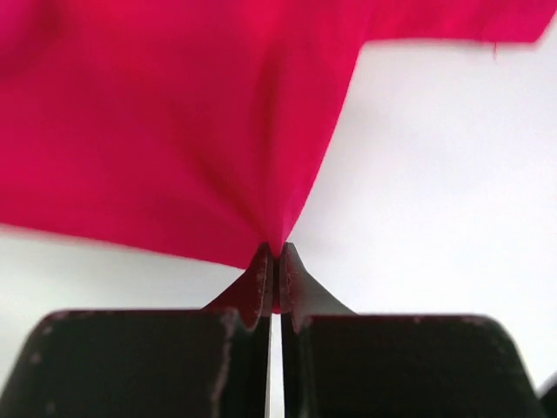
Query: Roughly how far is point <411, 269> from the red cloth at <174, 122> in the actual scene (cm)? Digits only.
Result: 15.6
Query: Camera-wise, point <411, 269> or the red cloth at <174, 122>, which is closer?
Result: red cloth at <174, 122>
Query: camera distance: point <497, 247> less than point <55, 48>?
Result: no
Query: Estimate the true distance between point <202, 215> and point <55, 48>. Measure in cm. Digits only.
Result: 10.0
